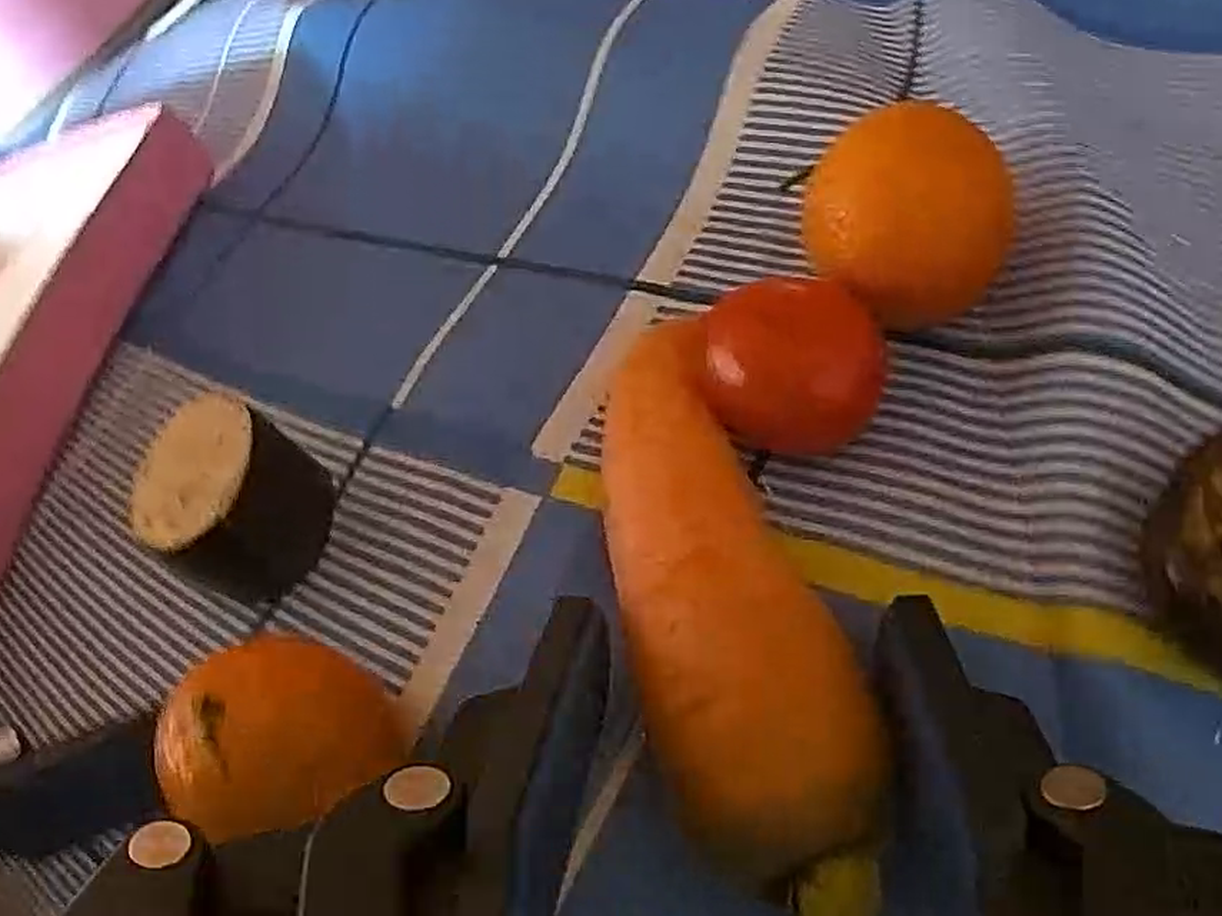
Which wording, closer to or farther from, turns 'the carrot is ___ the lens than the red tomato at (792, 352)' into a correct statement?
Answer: Closer to
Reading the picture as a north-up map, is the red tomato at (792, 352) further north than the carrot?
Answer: Yes
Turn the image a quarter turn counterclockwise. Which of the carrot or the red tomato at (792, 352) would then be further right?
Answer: The carrot
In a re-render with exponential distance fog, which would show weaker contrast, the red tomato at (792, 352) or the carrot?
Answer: The red tomato
